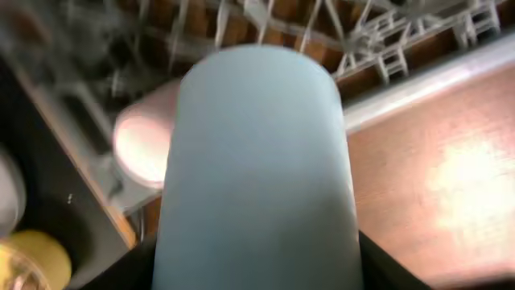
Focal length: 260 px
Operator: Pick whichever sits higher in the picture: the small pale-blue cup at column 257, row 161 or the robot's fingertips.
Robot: The small pale-blue cup at column 257, row 161.
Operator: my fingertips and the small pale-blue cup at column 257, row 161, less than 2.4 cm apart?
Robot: No.
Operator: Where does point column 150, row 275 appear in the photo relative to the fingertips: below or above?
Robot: Below.
